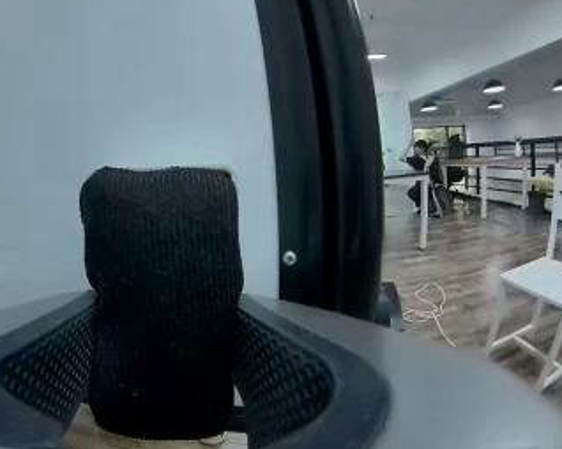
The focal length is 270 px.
<question>What's the range from the camera to pixel x=265, y=363?</question>
<answer>~8.1 cm</answer>
<question>What's the range from the camera to pixel x=264, y=359?</question>
<answer>~8.2 cm</answer>
<question>What's the range from the camera to the black cloth near x=163, y=273?</question>
<answer>~8.2 cm</answer>
<question>What's the range from the camera to pixel x=280, y=25?</question>
<answer>~9.8 cm</answer>
<question>What's the range from the camera to pixel x=18, y=312?</question>
<answer>~5.3 cm</answer>
<question>What's the range from the camera to pixel x=370, y=156?</question>
<answer>~11.1 cm</answer>
